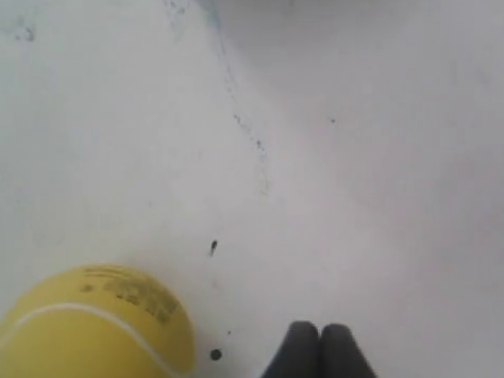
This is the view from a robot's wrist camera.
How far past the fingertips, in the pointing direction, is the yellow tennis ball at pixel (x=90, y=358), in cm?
1.3cm
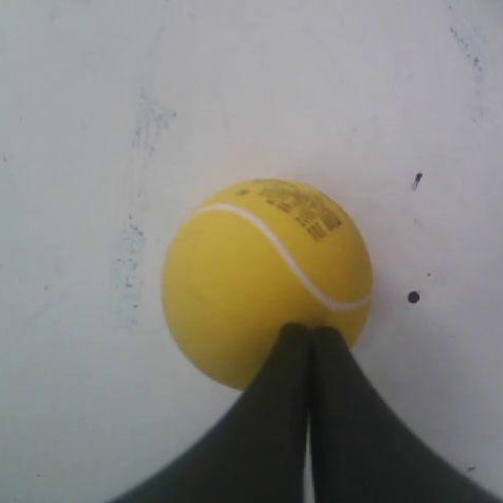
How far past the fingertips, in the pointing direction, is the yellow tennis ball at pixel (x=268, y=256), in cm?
0.8cm
